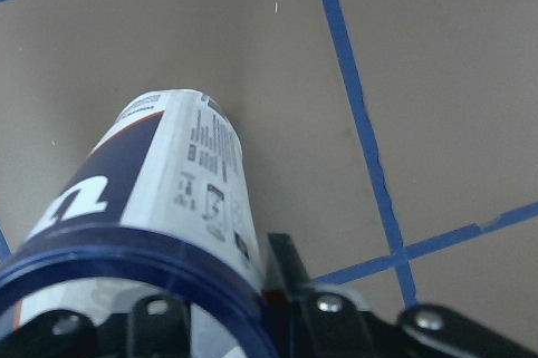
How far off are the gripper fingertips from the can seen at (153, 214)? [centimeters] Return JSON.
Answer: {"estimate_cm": 3.6}
